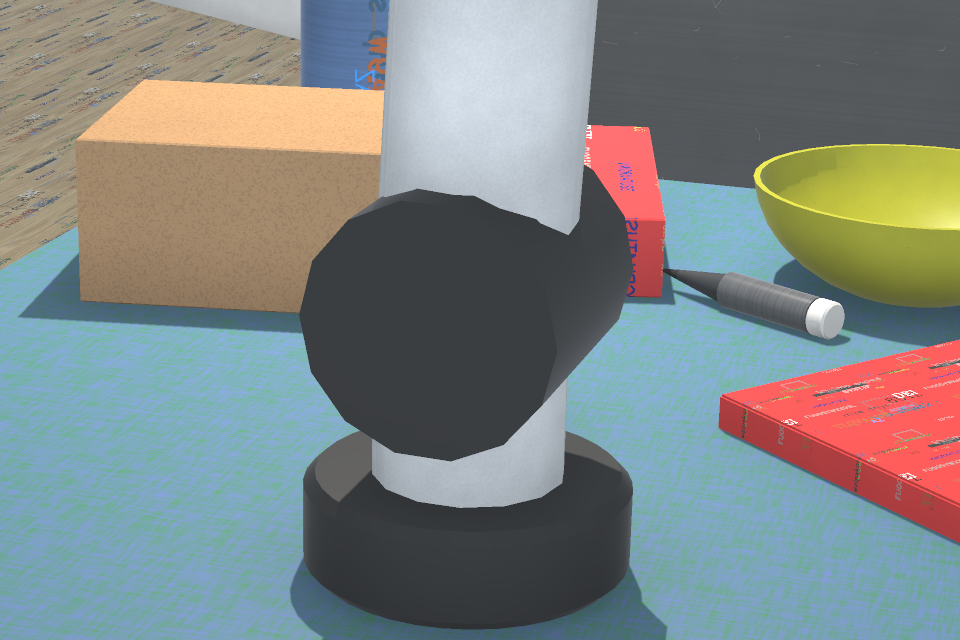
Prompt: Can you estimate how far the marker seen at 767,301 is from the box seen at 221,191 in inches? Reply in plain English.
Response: The direct distance between the box seen at 221,191 and the marker seen at 767,301 works out to 10.1 inches.

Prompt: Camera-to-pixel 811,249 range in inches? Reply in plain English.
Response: The depth of pixel 811,249 is 42.6 inches.

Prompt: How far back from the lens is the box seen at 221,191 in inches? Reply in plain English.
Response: Looking through the camera, the box seen at 221,191 is about 41.5 inches away.

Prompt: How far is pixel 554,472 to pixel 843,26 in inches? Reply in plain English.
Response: Pixel 554,472 and pixel 843,26 sit about 29.5 inches from each other.

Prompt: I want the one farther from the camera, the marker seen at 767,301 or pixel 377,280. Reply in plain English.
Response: Comparing how far the marker seen at 767,301 and pixel 377,280 are from the camera, the farther is the marker seen at 767,301.

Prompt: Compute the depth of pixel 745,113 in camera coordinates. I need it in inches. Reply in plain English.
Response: From where the picture was taken, pixel 745,113 is about 59.0 inches away.

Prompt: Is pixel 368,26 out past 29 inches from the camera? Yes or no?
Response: Yes.

